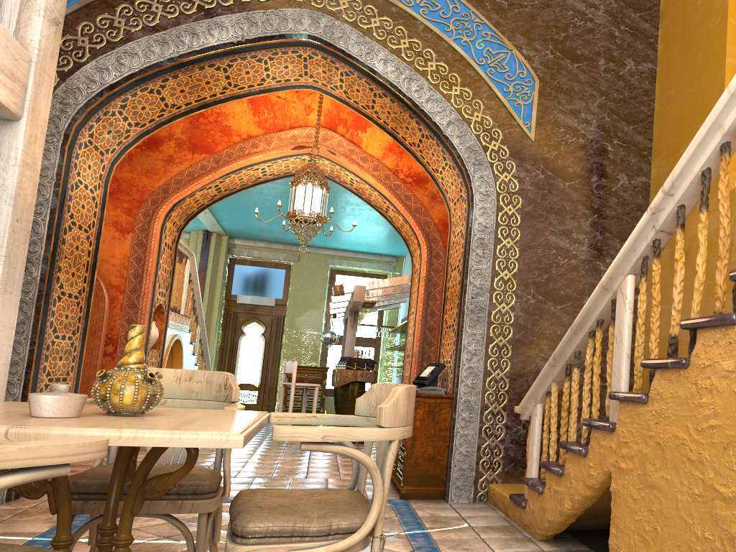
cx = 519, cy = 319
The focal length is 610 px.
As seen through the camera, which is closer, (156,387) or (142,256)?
(156,387)

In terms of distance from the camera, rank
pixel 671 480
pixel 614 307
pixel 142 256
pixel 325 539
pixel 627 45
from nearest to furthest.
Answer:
pixel 325 539
pixel 671 480
pixel 614 307
pixel 627 45
pixel 142 256

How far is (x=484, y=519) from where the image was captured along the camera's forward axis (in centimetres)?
534

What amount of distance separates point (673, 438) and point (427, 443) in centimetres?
350

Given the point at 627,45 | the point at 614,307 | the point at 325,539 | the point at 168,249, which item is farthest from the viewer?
the point at 168,249

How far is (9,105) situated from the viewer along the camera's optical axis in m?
3.21

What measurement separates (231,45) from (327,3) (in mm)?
1004

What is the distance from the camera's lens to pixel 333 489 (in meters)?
2.79

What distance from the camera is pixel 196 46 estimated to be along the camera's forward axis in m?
5.53

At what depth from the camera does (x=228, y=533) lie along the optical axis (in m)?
2.29

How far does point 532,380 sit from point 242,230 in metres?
11.2

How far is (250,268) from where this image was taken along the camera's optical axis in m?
16.0

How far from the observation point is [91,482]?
2.68 metres

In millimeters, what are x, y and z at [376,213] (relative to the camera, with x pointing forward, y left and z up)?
(12481, 2879, 2177)

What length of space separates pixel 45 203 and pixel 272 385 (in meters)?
11.4

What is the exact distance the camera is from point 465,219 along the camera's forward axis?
21.3 ft

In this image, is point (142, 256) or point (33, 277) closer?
point (33, 277)

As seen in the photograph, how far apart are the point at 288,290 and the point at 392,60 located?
11329mm

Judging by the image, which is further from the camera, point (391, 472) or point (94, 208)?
point (94, 208)

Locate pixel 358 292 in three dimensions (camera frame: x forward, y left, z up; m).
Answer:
(9.86, 2.54, 0.45)

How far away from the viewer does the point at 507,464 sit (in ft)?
20.4

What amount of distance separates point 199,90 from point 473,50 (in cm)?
281

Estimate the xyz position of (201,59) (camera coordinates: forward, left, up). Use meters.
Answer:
(5.70, 2.97, 2.43)
